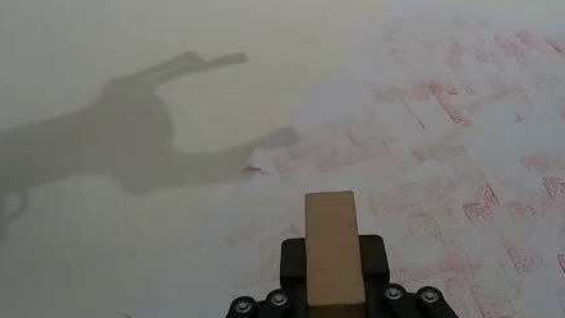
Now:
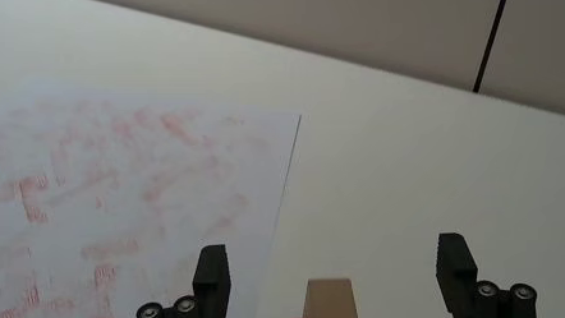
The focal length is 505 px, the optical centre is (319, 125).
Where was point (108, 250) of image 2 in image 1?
[547, 164]
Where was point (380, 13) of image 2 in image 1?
out of view
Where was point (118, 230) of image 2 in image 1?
[549, 146]
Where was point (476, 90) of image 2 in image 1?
out of view
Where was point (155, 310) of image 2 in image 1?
on the gripper
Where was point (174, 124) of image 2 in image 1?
out of view
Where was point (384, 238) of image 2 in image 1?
out of view
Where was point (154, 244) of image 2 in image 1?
out of view
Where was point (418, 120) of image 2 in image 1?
out of view
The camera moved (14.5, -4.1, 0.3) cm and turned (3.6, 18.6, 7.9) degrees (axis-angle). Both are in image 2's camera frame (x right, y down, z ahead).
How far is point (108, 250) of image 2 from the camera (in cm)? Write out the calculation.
Match in image 1: (547, 164)
Lens distortion: small
With the camera's turn undone = (547, 164) rotated by (-3.6, -18.6, -7.9) degrees = (375, 173)
Parallax in x = 375 − 108 = 267 px
Pixels from centre = 375 − 319 = 56 px
Depth = (focal length × move right − pixels from centre × move ahead) / parallax = (505 × 14.5 − 56 × 0.3) / 267 = (7322.5 − 16.8) / 267 = 7305.7 / 267 = 27.4 cm
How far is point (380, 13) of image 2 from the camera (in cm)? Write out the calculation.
Match in image 1: out of view, so can't triangulate
Depth by eye ≈ 42.6 cm
